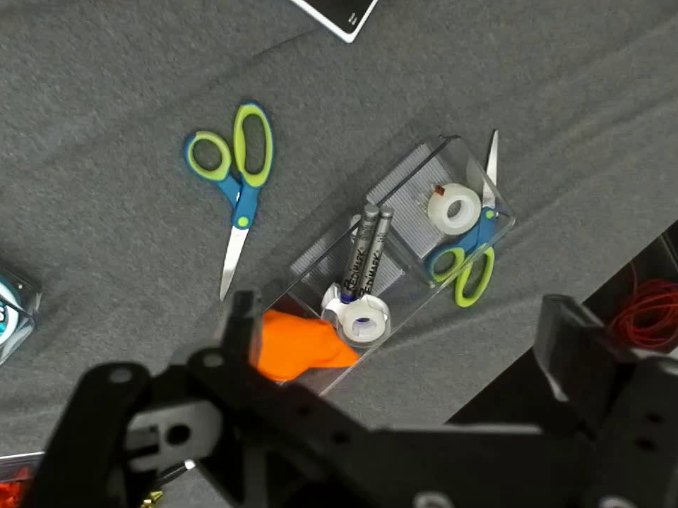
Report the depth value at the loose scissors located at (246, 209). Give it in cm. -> 51.1 cm
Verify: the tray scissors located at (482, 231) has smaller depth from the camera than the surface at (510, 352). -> yes
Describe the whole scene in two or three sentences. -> A grey cloth covers the work surface, with a clear plastic tray near the middle holding two markers, rolls of white tape, a pair of scissors and something orange. Another pair of scissors with green and blue handles lies on the cloth to the left. Dark gripper parts fill much of the bottom of the view, and a dark container with a coil of red cord or wire is at the right.
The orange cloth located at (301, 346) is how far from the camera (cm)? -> 50.9 cm
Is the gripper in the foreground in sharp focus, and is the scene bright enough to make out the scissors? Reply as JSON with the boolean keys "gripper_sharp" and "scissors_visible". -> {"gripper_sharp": false, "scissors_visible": true}
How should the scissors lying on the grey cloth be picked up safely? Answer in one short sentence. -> Grip them by the handles and keep clear of the pointed blades.
